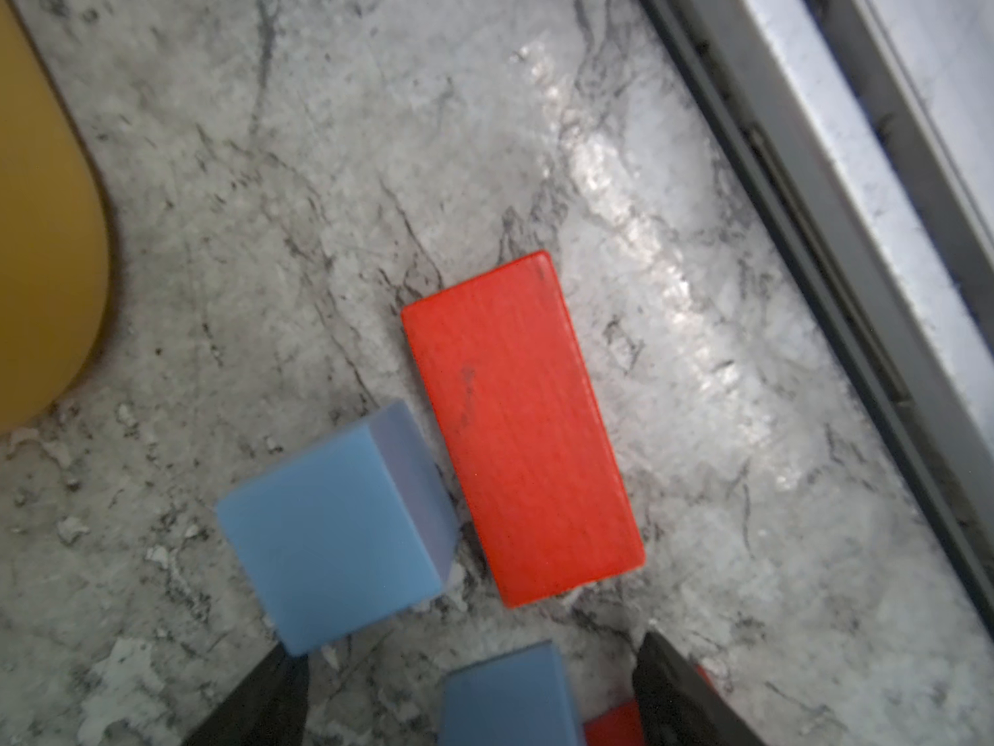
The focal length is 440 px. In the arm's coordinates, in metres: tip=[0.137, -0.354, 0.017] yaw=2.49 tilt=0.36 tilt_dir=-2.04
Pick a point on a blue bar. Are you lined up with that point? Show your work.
Blue bar: at (507, 720)
Where the gripper would land: (465, 637)
Offset right in the image ≈ 0.010 m
Offset up in the image ≈ -0.008 m
Image right, in the arm's axes = (cos(yaw), sin(yaw)) = (cos(2.49), sin(2.49)) = (-0.795, 0.606)
Image up, in the arm's axes = (-sin(yaw), cos(yaw)) = (-0.606, -0.795)
Move = offset right × image right + offset up × image up = 0.010 × (-0.795, 0.606) + (-0.008) × (-0.606, -0.795) = (-0.003, 0.012) m
Target = tip + move = (0.137, -0.354) + (-0.003, 0.012) = (0.134, -0.342) m
Length of the move = √((-0.003)² + 0.012²) = 0.012 m
Lined up (within 0.02 m)? 0.012 < 0.02, so yes
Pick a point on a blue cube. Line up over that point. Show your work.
Blue cube: at (339, 535)
Where the gripper would land: (465, 637)
Offset right in the image ≈ -0.018 m
Offset up in the image ≈ 0.033 m
Image right, in the arm's axes = (cos(yaw), sin(yaw)) = (cos(2.49), sin(2.49)) = (-0.795, 0.606)
Image up, in the arm's axes = (-sin(yaw), cos(yaw)) = (-0.606, -0.795)
Move = offset right × image right + offset up × image up = -0.018 × (-0.795, 0.606) + 0.033 × (-0.606, -0.795) = (-0.006, -0.037) m
Target = tip + move = (0.137, -0.354) + (-0.006, -0.037) = (0.131, -0.391) m
Length of the move = √((-0.006)² + (-0.037)²) = 0.037 m
Lined up before moving (within 0.02 m)? 0.037 ≥ 0.02, so no
